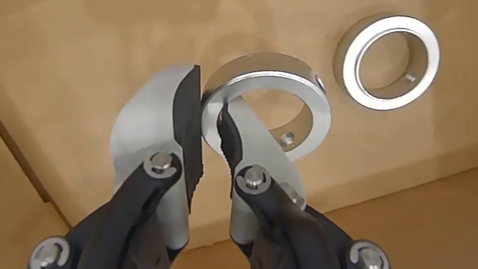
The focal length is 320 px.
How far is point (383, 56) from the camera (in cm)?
16.9
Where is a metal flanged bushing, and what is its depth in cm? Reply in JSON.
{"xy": [424, 54], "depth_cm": 16.0}
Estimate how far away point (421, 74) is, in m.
0.163
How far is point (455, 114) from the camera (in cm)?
18.0
